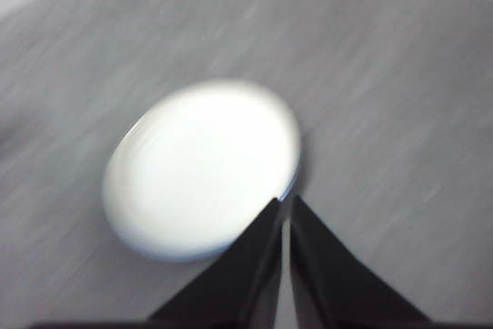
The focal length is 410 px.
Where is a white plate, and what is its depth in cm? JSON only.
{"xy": [213, 151], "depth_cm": 48.9}
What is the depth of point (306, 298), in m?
0.095
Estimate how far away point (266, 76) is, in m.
0.588
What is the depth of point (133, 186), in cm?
46.3
